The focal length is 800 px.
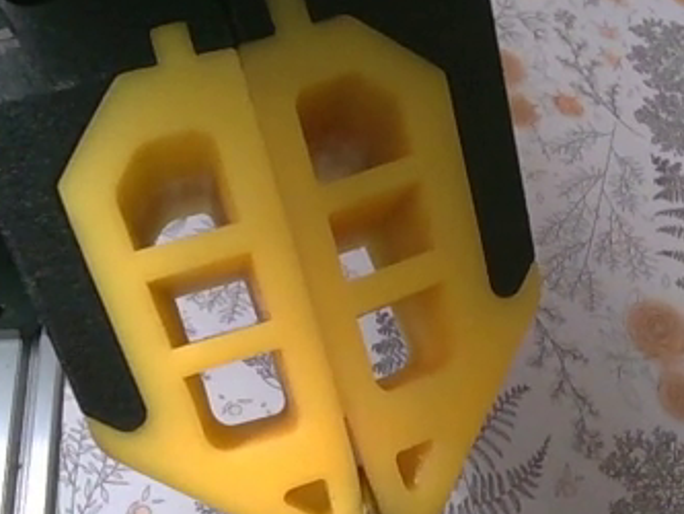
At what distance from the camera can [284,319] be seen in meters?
0.084

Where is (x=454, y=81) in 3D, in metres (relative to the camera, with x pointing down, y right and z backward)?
(-0.018, 0.012, -0.082)

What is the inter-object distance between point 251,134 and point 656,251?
0.451 metres

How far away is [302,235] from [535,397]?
0.358 m

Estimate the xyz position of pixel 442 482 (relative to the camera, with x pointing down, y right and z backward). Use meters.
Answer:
(0.026, 0.012, -0.093)

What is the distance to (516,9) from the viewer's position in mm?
598

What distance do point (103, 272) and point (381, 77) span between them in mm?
33

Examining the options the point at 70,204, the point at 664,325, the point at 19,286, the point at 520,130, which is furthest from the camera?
the point at 520,130

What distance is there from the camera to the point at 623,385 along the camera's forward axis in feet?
1.400

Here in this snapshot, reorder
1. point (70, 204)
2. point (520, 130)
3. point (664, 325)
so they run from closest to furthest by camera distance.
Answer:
point (70, 204)
point (664, 325)
point (520, 130)

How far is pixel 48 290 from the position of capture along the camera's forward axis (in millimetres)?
78

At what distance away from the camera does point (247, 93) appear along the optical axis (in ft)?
0.255

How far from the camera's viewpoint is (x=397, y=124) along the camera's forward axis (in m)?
0.084

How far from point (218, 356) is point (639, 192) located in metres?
0.475

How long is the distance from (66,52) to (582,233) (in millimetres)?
444

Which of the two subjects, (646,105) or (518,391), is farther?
(646,105)

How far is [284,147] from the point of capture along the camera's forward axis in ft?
0.263

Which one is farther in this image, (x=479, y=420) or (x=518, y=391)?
(x=518, y=391)

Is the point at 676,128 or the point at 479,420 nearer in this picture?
the point at 479,420

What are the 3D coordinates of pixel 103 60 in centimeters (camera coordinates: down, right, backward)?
(-1.8, -2.2, -7.5)

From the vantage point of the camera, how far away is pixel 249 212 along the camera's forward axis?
8.0cm

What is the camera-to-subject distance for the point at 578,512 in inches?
15.09
